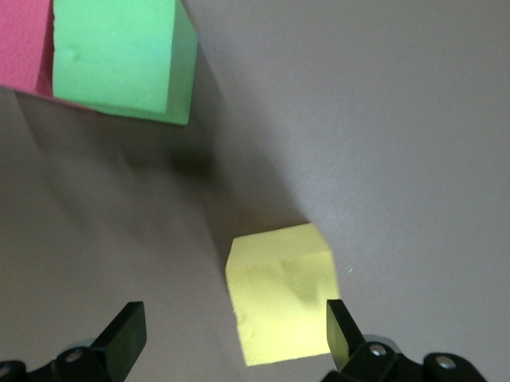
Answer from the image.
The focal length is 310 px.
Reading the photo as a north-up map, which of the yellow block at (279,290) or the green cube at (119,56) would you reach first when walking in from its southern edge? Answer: the yellow block
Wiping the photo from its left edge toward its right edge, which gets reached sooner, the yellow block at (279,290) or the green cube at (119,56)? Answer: the green cube
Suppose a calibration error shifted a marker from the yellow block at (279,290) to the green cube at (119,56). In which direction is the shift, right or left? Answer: left
